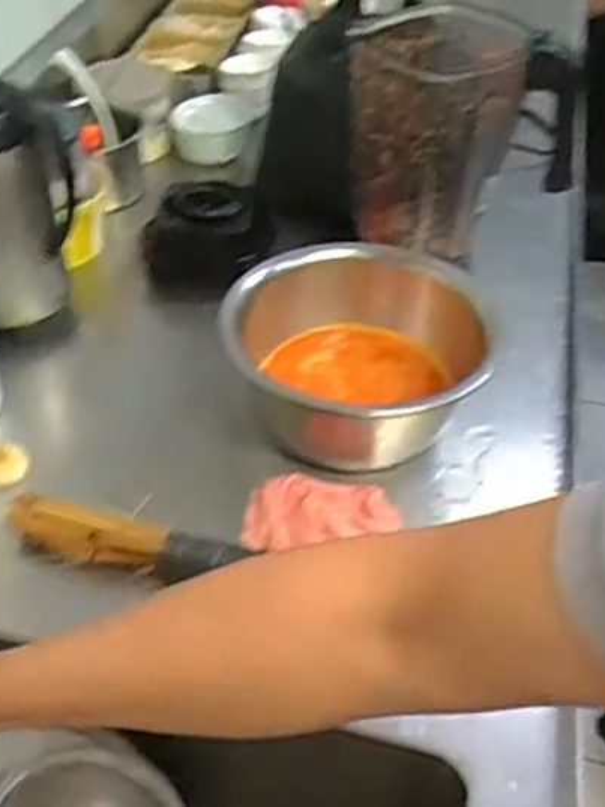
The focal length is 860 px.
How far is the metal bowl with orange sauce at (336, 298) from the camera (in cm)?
77.8
